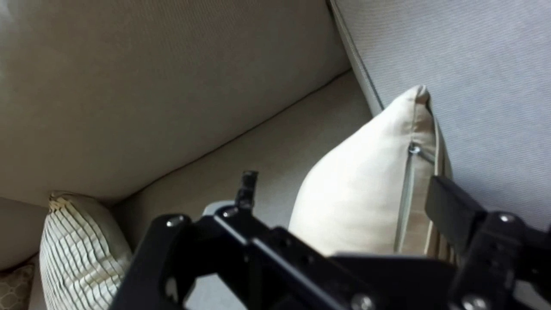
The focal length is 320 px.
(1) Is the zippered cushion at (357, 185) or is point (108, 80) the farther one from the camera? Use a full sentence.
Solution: Of the zippered cushion at (357, 185) and point (108, 80), the camera is farther from point (108, 80).
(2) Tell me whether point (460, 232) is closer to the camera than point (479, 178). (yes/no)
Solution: yes
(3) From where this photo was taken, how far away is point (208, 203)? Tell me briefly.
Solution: The scene depth at point (208, 203) is 64.5 centimeters.
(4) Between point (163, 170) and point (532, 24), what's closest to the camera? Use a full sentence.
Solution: Between point (163, 170) and point (532, 24), the one closer to the camera is point (532, 24).
